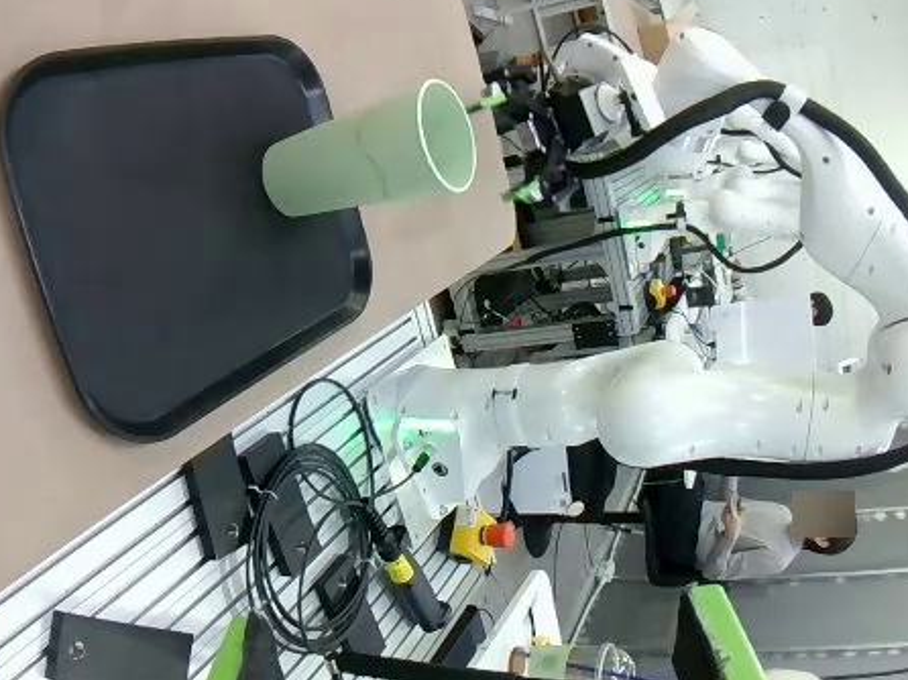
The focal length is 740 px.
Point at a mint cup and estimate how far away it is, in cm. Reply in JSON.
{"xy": [406, 147], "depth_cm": 50.5}
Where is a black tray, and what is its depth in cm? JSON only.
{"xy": [184, 290], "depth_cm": 50.6}
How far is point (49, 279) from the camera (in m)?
0.406
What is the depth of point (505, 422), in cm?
95.0
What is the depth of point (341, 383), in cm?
90.3
